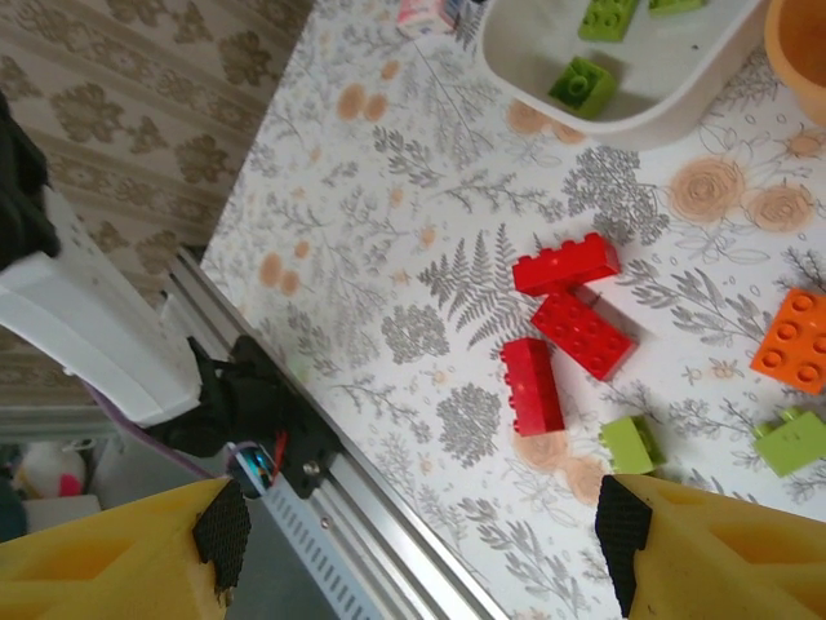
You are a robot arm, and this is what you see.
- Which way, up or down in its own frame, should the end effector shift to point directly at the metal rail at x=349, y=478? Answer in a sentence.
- To aim directly at the metal rail at x=349, y=478, the end effector must shift, in its own frame, down.
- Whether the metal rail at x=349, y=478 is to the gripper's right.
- No.
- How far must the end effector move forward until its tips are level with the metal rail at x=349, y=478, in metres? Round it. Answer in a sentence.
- The forward distance from the fingertips along the gripper's pointing direction to the metal rail at x=349, y=478 is 0.28 metres.
